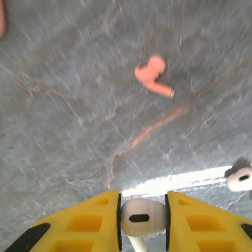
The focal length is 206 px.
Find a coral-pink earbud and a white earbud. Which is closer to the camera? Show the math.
Coral-pink earbud: pixel (153, 78), depth ≈ 14.6 cm
White earbud: pixel (143, 216), depth ≈ 8.2 cm
Depths: 8.2 < 14.6
Closer to the camera: white earbud
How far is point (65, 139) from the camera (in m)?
0.184
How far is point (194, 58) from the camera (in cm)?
14.6
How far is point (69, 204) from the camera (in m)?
0.197
